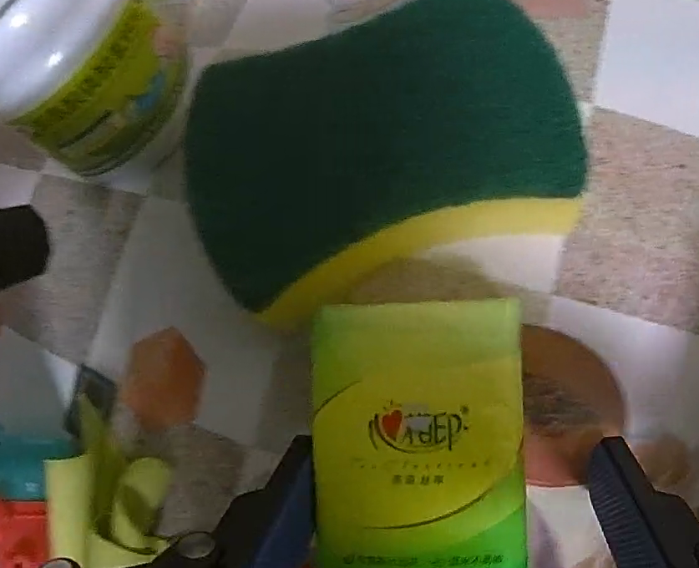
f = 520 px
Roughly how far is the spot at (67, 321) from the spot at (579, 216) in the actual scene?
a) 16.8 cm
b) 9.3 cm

a

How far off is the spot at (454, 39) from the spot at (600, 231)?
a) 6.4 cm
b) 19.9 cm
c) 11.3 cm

a

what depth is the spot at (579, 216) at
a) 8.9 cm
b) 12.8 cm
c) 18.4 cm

b

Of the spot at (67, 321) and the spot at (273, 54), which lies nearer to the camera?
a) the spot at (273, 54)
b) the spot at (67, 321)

a

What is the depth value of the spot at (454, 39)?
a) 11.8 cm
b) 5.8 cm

a

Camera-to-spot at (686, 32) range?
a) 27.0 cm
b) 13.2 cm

b

